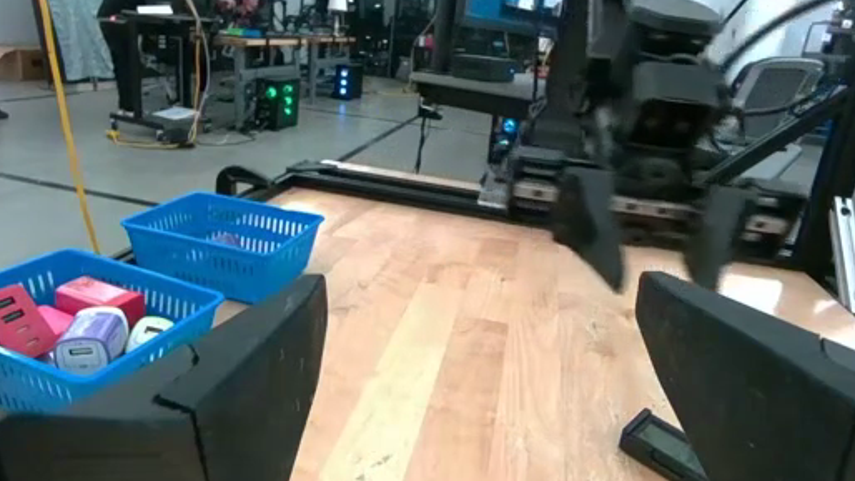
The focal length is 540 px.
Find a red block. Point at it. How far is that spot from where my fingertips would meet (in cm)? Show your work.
Where the fingertips would meet: pixel (480, 291), depth ≈ 11.0 cm
Red block: pixel (84, 292), depth ≈ 36.9 cm
Forward = object depth - fingertip depth = 36.9 - 11.0 = 25.9 cm
Right of the fingertips ≈ -24.9 cm
Down from the fingertips ≈ 4.6 cm
Total distance = √(forward² + right² + down²) = √(25.9² + (-24.9)² + 4.6²) = 36.2 cm
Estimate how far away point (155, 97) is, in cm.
418.8
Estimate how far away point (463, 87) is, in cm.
124.7
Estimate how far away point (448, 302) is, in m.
0.517
